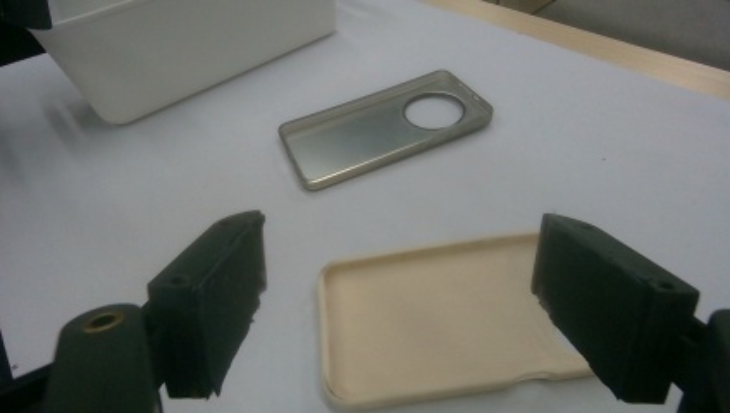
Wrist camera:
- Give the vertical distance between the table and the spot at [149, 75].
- 1.5 inches
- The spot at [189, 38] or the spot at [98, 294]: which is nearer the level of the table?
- The spot at [98, 294]
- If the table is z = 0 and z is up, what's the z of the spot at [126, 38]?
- 2.8 inches
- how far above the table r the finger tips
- 4.3 inches
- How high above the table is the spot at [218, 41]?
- 1.7 inches
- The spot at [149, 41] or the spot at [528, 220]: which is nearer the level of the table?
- The spot at [528, 220]
